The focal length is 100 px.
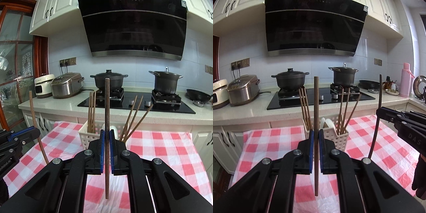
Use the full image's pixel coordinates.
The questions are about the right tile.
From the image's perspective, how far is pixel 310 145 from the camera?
0.09 m

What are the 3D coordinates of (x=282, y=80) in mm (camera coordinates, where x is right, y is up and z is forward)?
(-258, 186, 662)

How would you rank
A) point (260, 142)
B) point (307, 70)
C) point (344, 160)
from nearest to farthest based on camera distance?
point (344, 160)
point (260, 142)
point (307, 70)

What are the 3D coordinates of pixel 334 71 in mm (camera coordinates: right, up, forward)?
(132, 295, 814)

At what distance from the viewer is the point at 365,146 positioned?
396 millimetres

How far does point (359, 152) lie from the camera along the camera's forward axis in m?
0.37

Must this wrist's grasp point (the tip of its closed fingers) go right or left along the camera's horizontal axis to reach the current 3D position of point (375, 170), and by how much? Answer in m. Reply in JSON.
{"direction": "right", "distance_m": 0.044}

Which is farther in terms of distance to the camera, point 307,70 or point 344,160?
point 307,70

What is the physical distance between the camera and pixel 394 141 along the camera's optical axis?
0.39m

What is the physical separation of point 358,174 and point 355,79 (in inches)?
51.16

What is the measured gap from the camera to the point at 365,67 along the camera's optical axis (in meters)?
1.19

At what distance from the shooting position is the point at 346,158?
0.229 ft

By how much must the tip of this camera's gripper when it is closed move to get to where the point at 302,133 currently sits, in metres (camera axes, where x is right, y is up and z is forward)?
(-0.080, -0.103, 0.367)

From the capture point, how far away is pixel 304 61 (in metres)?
0.98

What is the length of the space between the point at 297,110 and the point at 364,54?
116.5cm

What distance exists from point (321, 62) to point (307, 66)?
0.531ft

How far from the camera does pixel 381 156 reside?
1.074 feet

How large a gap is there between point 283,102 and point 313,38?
63.8cm

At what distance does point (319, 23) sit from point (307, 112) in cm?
79.8

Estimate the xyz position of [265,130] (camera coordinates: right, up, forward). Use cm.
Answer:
(-31.1, -13.5, 50.9)

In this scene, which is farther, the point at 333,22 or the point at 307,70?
the point at 307,70

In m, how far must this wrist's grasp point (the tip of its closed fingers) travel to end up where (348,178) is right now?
0.08

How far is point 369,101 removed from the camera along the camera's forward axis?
673 mm

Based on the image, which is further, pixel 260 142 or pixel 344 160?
pixel 260 142

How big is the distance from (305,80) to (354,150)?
0.87 metres

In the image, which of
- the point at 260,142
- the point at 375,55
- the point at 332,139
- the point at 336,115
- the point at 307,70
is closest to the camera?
the point at 332,139

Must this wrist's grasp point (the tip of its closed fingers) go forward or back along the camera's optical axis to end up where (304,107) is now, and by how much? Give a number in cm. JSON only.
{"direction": "forward", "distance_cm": 21.8}
